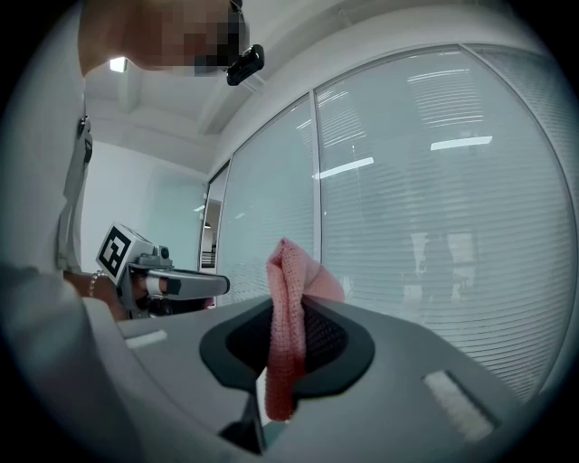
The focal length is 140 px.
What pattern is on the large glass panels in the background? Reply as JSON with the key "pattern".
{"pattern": "horizontal stripes"}
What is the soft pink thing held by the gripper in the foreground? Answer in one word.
Cloth
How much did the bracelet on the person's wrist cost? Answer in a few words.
Can't tell from the photo.
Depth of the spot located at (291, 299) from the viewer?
It's 0.093 m away.
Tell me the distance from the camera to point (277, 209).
It's about 0.761 m away.
